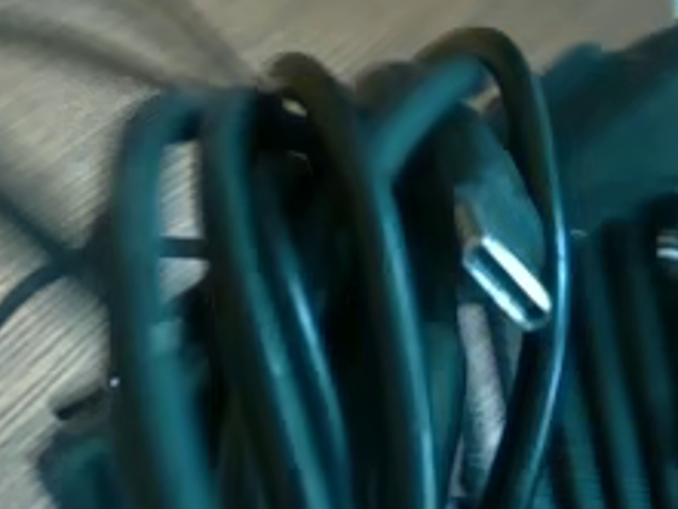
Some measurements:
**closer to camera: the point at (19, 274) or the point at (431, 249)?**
Should be the point at (431, 249).

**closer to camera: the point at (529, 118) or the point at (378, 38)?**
Should be the point at (529, 118).

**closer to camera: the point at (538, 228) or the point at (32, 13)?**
Should be the point at (538, 228).

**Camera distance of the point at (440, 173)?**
The point at (440, 173) sits about 8 cm away.

